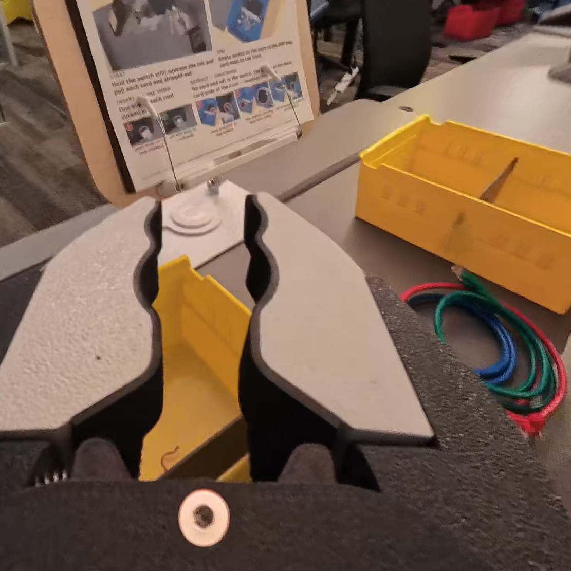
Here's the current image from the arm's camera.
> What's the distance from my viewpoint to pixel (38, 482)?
The depth is 2.3 in.
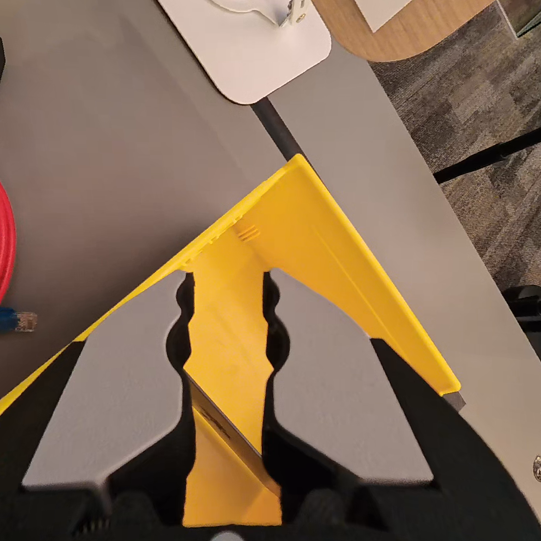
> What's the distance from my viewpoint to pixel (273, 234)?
The depth is 12.0 in.
